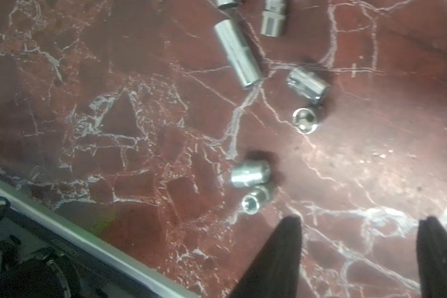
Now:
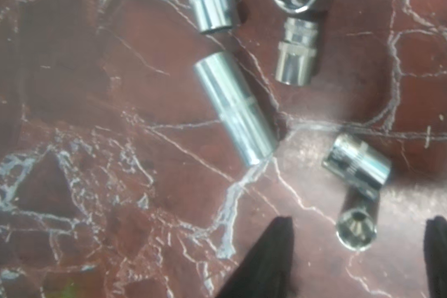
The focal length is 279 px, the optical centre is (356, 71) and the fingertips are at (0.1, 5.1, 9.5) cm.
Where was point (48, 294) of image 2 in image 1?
[117, 192]
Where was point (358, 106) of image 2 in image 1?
[311, 52]
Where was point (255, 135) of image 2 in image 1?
[247, 68]
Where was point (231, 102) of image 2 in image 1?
[233, 48]
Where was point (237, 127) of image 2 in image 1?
[236, 64]
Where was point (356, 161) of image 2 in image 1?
[304, 80]
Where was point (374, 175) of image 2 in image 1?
[314, 89]
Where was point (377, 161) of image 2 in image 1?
[318, 82]
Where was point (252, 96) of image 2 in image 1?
[247, 46]
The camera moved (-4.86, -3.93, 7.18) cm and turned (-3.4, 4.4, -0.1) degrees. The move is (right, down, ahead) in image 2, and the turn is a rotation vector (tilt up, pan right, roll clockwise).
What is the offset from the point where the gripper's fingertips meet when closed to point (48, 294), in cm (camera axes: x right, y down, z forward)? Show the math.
In image 1: (117, 192)
Lens distortion: small
With the camera's turn undone = (117, 192) rotated by (3.4, -4.4, 0.1) degrees = (84, 180)
Shift in y = 180 − 294 = -114 px
Pixels from centre = 180 − 71 = 109 px
Depth = (focal length × move down − pixels from centre × move ahead) ÷ shift = (279 × (-3.93) − 109 × 7.18) ÷ (-114) = (-1096.47 − 782.62) ÷ (-114) = -1879.09 ÷ (-114) = 16.5 cm
Right of the camera ≈ -18.2 cm
Down from the camera ≈ 12.3 cm
Offset = (right, down, depth) − fingertips = (-18.2, 12.3, 16.5) − (0.1, 5.1, 9.5) = (-18.3, 7.2, 7.0) cm
If I closed now, would that point be between the fingertips? no
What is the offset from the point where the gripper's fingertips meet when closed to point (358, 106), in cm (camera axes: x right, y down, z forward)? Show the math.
In image 1: (311, 52)
Lens distortion: small
With the camera's turn undone = (311, 52) rotated by (3.4, -4.4, 0.1) degrees = (288, 35)
Shift in y = 35 − 106 = -71 px
Pixels from centre = 35 − 71 = -36 px
Depth = (focal length × move down − pixels from centre × move ahead) ÷ shift = (279 × (-3.93) − (-36) × 7.18) ÷ (-71) = (-1096.47 − (-258.48)) ÷ (-71) = -837.99 ÷ (-71) = 11.8 cm
Right of the camera = (x − centre x) × depth ÷ focal length = (358 − 356) × 11.8 ÷ 279 = 0.1 cm
Down from the camera = (y − centre y) × depth ÷ focal length = (106 − 71) × 11.8 ÷ 279 = 1.5 cm
Offset = (right, down, depth) − fingertips = (0.1, 1.5, 11.8) − (0.1, 5.1, 9.5) = (0.0, -3.6, 2.3) cm
If I closed now, would that point be between the fingertips? no
